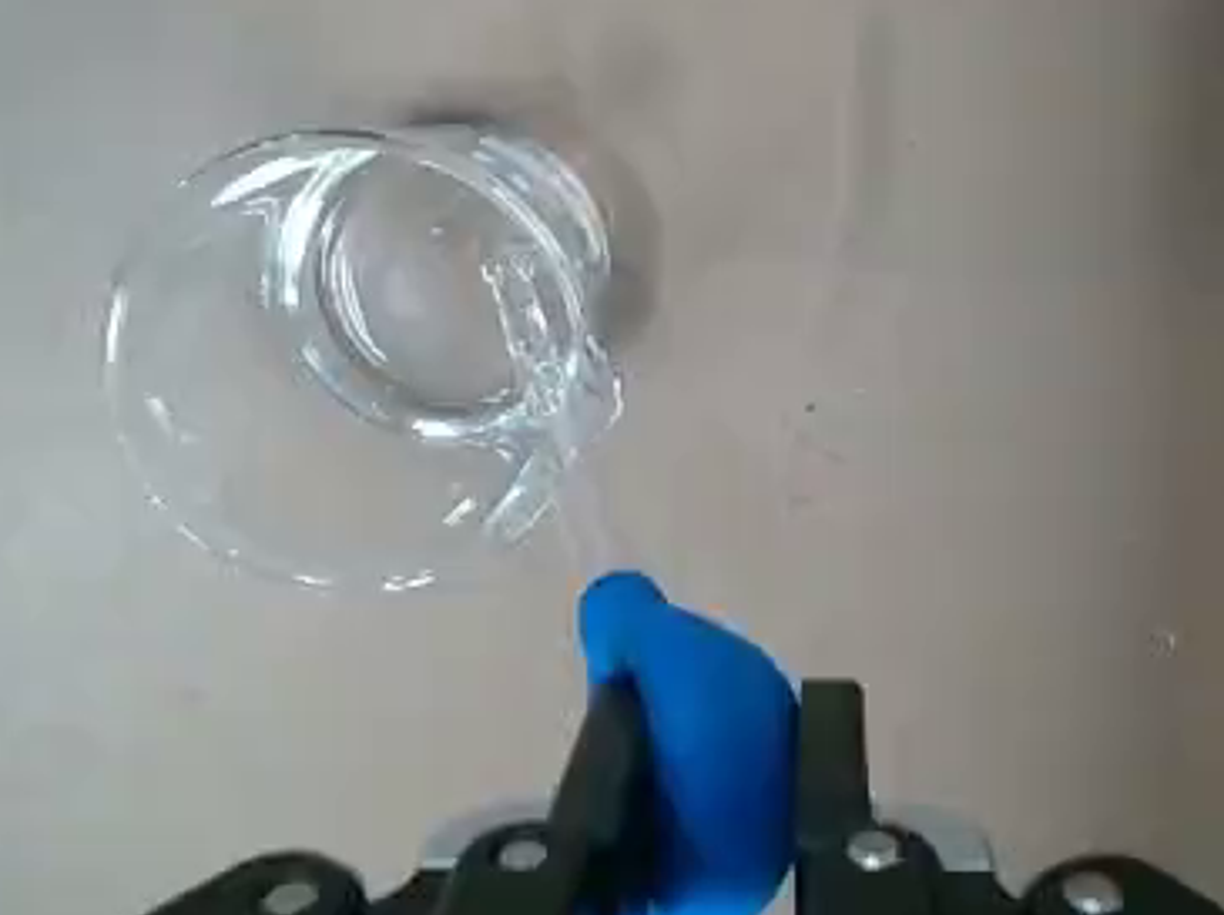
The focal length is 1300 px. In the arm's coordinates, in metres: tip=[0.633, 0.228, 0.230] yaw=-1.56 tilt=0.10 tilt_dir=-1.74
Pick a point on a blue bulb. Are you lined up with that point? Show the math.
Blue bulb: at (695, 769)
Spot straight below the gripper: (734, 741)
Gap right in the image ≈ -0.005 m
Gap up in the image ≈ 0.006 m, ignoring height (the point only appears below the landing spot because of the viewpoint)
Image right, in the arm's axes = (cos(yaw), sin(yaw)) = (cos(-1.56), sin(-1.56)) = (0.011, -1.000)
Image up, in the arm's axes = (-sin(yaw), cos(yaw)) = (1.000, 0.011)
Move = gap right × image right + gap up × image up = -0.005 × (0.011, -1.000) + 0.006 × (1.000, 0.011) = (0.006, 0.005) m
New position = tip + move = (0.633, 0.228) + (0.006, 0.005) = (0.639, 0.233) m
Length of the move = √(0.006² + 0.005²) = 0.008 m
Lined up (within 0.02 m)? 0.008 < 0.02, so yes
